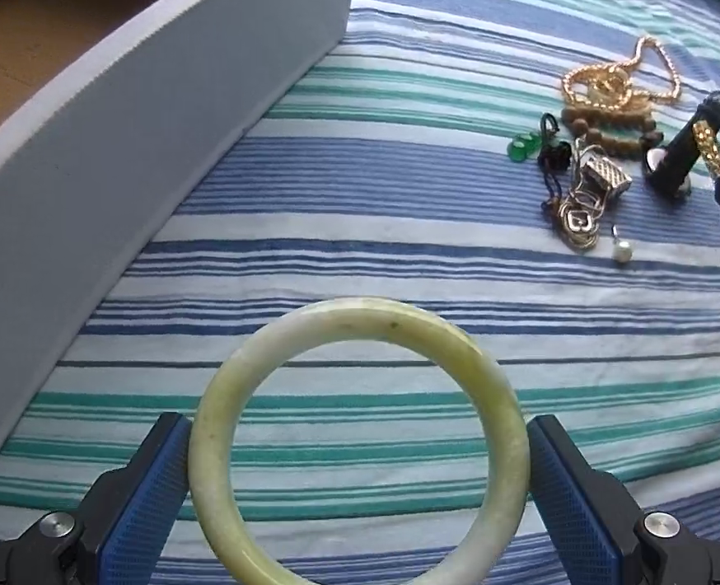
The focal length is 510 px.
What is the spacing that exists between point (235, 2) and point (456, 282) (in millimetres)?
156

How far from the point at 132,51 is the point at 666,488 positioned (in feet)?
0.93

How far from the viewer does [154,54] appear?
0.15 m

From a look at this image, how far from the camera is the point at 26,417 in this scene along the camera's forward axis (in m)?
0.17

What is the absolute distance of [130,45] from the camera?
0.14 m

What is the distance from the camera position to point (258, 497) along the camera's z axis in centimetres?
17.4

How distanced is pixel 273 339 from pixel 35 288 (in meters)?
0.10

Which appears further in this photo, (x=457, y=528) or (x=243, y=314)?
(x=243, y=314)

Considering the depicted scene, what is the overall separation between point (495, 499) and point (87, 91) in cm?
15.6

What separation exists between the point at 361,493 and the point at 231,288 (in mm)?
100

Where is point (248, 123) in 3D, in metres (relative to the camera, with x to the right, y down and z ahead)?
(-0.058, -0.088, 0.249)

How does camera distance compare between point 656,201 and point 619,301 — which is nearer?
point 619,301

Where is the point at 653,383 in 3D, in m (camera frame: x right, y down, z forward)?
(0.147, 0.046, 0.222)

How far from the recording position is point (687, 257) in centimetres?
26.5

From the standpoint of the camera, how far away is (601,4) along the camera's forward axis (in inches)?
16.25

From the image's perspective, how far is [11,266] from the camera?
13.5 cm

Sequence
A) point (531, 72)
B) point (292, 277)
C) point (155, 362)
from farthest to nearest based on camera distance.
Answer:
point (531, 72) > point (292, 277) > point (155, 362)

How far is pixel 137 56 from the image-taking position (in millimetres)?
143

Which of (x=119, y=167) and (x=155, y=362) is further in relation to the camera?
(x=155, y=362)

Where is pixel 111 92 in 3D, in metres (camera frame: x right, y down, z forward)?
(-0.080, -0.065, 0.142)

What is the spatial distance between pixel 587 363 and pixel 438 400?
7.8 centimetres

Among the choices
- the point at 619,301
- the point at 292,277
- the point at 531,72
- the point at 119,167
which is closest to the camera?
the point at 119,167

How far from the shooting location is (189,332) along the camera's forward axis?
0.654ft
